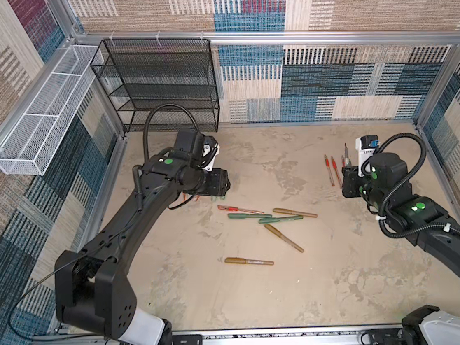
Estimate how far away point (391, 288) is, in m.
0.84
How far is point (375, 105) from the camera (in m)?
1.21
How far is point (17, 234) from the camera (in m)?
0.74
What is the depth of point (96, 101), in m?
1.11
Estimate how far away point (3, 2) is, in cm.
70.4
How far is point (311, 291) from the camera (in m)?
0.84
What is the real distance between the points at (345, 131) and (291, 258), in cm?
54.6
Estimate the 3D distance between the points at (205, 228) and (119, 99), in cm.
59.2
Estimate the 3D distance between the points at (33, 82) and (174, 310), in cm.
68.7
